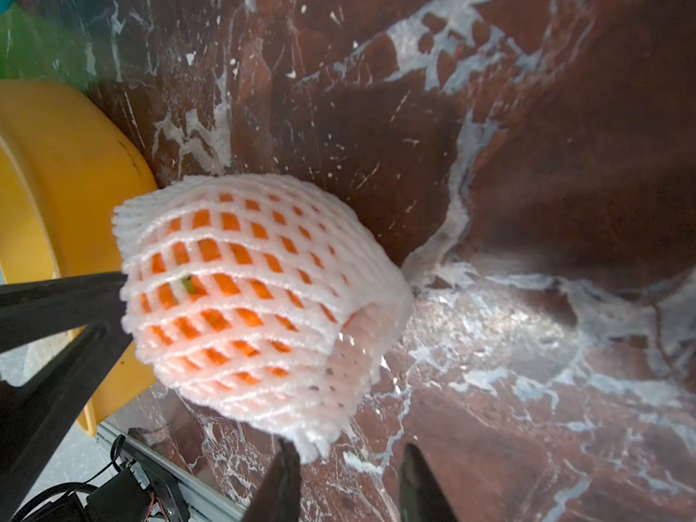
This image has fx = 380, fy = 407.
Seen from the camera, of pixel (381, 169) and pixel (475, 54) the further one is pixel (381, 169).
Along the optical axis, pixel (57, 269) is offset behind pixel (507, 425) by 5 cm.
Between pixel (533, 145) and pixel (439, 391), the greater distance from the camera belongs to pixel (439, 391).
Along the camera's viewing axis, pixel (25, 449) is 13 cm out.
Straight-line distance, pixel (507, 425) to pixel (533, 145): 9 cm.
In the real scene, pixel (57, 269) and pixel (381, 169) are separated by 17 cm, point to point.
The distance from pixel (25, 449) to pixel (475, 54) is 18 cm.
